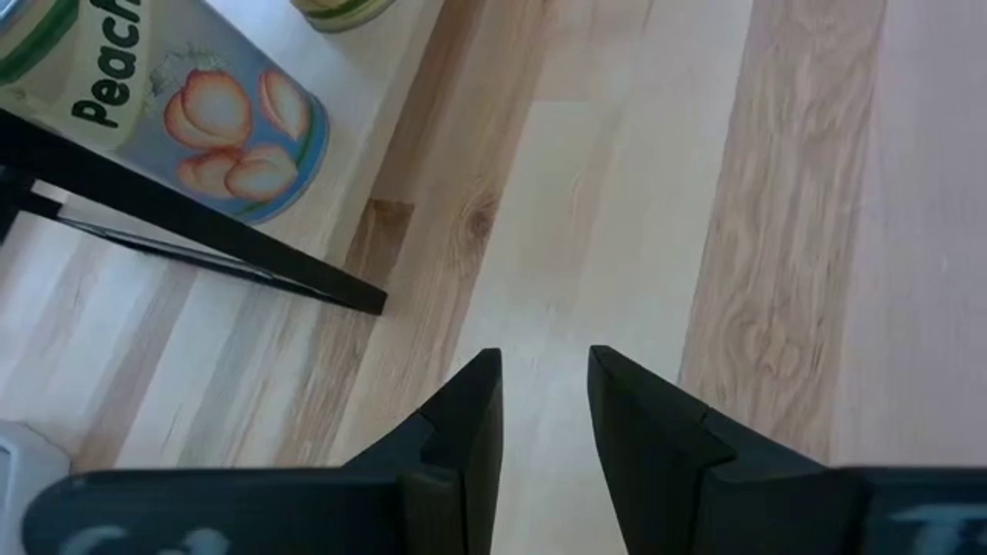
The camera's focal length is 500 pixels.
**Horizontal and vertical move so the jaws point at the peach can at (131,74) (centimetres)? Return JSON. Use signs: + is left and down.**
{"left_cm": 11.6, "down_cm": -6.3}

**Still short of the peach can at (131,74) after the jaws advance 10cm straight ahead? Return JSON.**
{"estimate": false}

